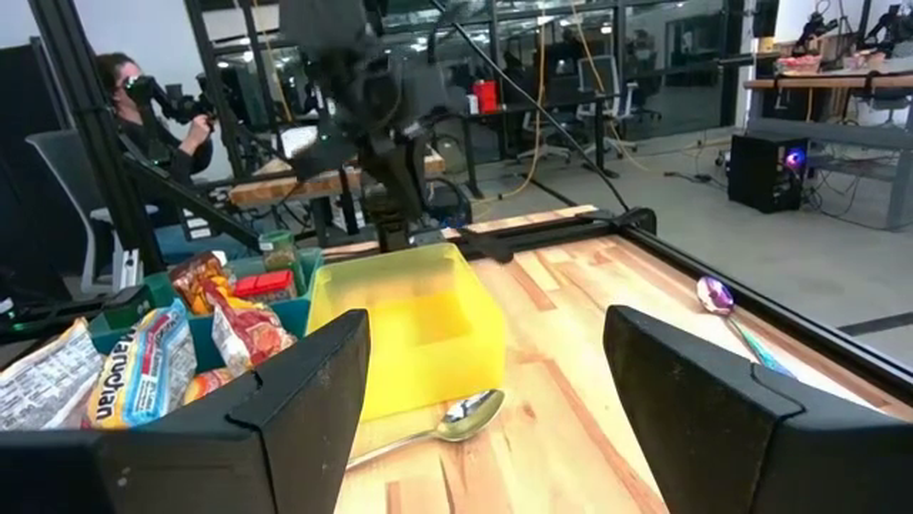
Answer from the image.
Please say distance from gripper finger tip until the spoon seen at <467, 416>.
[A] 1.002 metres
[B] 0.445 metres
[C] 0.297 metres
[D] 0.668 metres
[C]
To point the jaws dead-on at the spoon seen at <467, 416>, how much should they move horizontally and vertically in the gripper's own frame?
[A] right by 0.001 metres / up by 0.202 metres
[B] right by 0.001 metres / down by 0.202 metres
[B]
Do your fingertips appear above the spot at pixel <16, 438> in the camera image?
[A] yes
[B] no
[A]
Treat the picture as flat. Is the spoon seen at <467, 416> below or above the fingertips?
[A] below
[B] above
[A]
